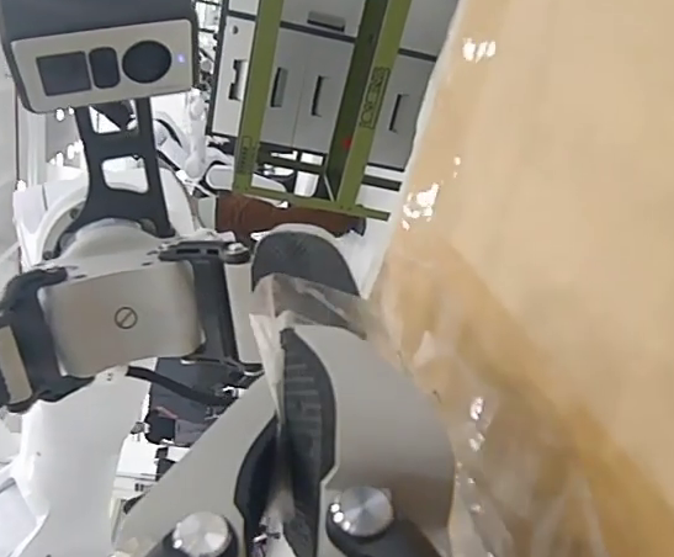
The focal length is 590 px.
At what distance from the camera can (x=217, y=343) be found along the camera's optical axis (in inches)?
8.74

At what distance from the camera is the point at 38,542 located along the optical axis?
419 millimetres

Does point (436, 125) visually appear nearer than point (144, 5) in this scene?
Yes

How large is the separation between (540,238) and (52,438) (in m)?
0.398

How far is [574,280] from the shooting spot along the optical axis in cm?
8.7

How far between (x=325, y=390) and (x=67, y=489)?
0.399 metres

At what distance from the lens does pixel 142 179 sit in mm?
282

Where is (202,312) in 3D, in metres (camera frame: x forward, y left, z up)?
(0.222, 0.052, -0.012)

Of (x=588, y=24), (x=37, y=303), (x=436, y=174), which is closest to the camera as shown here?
(x=588, y=24)

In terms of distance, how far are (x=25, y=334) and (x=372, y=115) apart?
1503 millimetres

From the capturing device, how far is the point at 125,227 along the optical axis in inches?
10.21

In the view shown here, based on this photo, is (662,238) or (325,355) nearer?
(662,238)

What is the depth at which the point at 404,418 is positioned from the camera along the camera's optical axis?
0.097 metres

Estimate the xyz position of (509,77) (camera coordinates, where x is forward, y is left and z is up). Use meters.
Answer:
(0.118, -0.032, 0.038)

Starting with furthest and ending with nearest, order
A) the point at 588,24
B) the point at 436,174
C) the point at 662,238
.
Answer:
the point at 436,174 → the point at 588,24 → the point at 662,238

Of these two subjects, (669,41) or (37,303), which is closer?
(669,41)

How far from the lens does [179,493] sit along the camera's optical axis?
0.290 feet

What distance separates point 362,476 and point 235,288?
12.8cm

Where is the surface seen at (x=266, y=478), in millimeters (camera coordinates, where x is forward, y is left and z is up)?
(102, 13, -36)

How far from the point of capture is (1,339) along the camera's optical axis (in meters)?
0.187

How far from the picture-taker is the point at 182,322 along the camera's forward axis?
223 millimetres

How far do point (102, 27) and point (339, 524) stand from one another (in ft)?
0.612

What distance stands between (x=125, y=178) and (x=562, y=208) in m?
0.238
